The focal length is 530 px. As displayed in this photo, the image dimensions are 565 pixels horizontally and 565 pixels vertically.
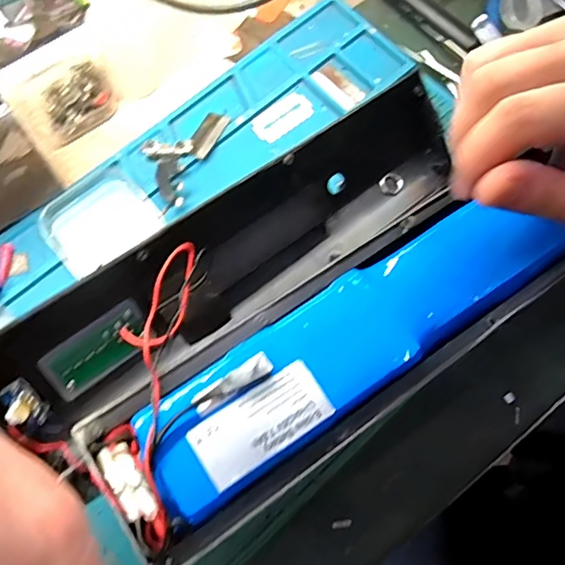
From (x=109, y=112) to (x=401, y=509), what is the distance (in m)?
0.324

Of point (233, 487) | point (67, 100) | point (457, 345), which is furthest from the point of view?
point (67, 100)

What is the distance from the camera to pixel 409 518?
11.55 inches

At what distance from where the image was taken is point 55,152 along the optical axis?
36.7 cm

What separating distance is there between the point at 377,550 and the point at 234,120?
0.932 feet

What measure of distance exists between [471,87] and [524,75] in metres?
0.020

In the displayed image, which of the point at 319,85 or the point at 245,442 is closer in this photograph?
the point at 245,442

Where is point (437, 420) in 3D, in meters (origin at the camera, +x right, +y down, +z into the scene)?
(0.091, 0.081, 0.310)

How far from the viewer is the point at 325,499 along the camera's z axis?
29.6 cm

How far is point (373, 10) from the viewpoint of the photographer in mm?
405

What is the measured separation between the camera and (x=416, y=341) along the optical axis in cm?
26.7

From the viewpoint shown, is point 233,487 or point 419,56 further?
point 419,56

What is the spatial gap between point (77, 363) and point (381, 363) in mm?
162

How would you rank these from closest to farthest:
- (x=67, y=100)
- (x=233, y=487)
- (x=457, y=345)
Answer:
1. (x=233, y=487)
2. (x=457, y=345)
3. (x=67, y=100)

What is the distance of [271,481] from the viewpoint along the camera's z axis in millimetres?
250

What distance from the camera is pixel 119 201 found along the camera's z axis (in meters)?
0.337

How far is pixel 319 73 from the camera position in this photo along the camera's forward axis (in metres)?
0.381

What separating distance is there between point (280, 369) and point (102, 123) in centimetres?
23.4

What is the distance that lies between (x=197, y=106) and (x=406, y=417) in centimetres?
25.0

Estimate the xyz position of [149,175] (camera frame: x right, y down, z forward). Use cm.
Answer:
(-8.9, -7.1, 35.0)

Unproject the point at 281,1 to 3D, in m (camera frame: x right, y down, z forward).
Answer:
(-0.001, -0.219, 0.408)

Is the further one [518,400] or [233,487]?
[518,400]

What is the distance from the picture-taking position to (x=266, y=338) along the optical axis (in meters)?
0.264
